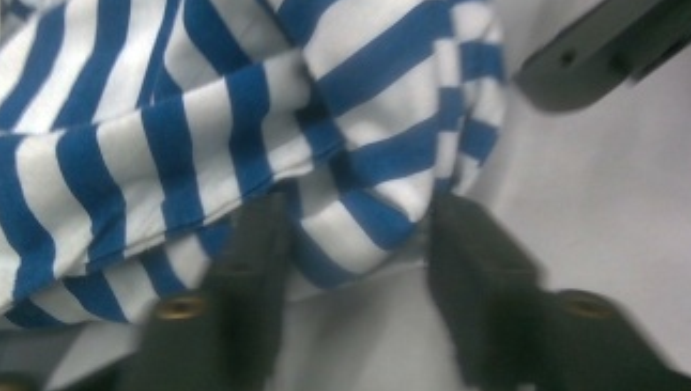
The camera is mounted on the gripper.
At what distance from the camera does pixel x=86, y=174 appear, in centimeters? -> About 9.4 cm from the camera.
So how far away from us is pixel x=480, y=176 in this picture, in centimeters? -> The camera is 14.8 cm from pixel x=480, y=176.
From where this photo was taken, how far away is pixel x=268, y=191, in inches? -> About 3.7 in.
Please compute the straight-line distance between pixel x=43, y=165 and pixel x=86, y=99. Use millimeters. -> Looks like 24 mm.
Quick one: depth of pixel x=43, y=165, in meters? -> Roughly 0.094 m.
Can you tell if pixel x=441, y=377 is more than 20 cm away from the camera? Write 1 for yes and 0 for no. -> 0
